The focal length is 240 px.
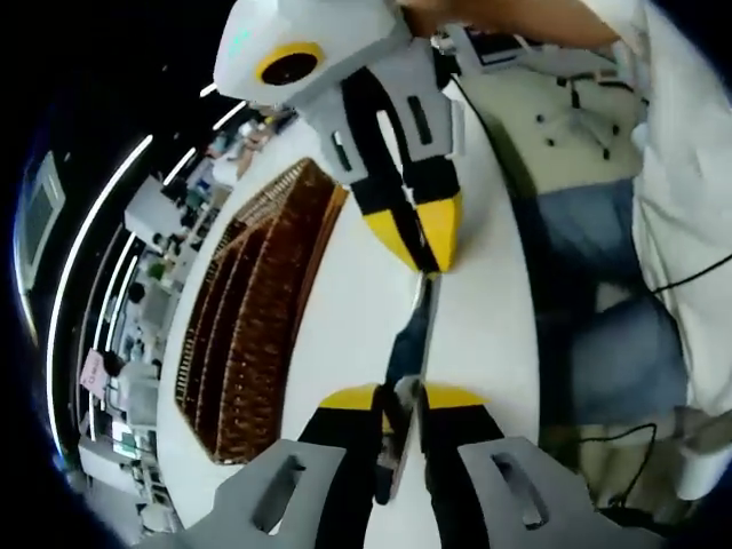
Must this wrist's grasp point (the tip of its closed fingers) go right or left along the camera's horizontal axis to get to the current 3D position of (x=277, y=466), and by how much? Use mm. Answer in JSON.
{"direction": "left", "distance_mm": 27}

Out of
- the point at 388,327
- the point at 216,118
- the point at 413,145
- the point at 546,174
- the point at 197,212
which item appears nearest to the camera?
the point at 413,145

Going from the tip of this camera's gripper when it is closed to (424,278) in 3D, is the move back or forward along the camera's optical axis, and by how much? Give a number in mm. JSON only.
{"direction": "forward", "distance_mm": 30}

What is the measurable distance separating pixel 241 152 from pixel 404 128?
62.62 inches

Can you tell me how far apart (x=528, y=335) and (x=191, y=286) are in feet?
3.096

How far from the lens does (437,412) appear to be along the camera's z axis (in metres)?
0.077

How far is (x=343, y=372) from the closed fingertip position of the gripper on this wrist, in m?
0.043

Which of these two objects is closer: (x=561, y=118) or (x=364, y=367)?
(x=364, y=367)

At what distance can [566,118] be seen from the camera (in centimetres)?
95.8

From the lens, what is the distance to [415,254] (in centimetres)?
15.0

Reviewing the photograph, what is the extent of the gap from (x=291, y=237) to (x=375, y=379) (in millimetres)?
158

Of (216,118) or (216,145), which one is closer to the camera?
(216,145)

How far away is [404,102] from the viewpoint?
9.2 centimetres

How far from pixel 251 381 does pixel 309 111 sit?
0.644 ft

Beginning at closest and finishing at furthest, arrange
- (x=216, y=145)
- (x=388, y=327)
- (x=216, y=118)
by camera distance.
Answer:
(x=388, y=327)
(x=216, y=145)
(x=216, y=118)

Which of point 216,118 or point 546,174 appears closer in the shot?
point 546,174

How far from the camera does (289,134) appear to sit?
0.836 meters

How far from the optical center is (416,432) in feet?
0.374

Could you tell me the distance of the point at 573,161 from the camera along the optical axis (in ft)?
2.802

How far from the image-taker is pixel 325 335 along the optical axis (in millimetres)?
180

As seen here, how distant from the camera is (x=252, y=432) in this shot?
14.5 centimetres

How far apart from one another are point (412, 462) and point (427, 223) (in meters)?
0.129

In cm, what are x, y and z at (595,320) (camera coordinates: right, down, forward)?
(28.1, 5.3, 23.8)

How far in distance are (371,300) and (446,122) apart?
123mm

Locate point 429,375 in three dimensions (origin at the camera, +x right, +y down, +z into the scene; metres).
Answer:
(0.022, 0.051, 0.124)

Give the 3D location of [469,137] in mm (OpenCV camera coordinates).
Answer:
(79, -140, 198)

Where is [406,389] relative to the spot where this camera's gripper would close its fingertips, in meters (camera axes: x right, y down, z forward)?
(0.013, 0.010, 0.003)
